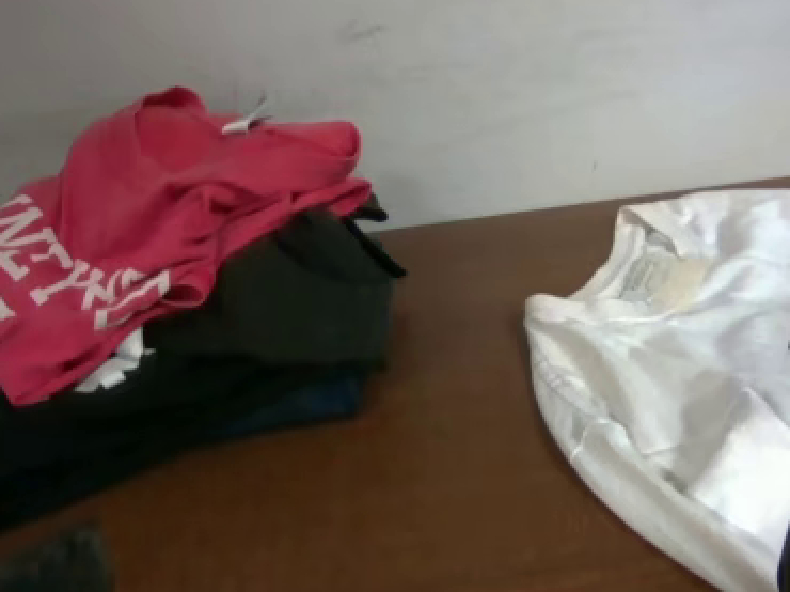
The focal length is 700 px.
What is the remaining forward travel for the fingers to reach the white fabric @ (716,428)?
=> About 20.3 cm.
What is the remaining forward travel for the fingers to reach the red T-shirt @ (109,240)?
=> About 29.0 cm.
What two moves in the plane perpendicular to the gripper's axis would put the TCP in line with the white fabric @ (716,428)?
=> Right 12.8 cm and down 12.9 cm.
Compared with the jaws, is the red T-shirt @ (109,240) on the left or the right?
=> Left.
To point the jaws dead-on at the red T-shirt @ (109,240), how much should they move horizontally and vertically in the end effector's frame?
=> Left 19.0 cm and down 6.6 cm.
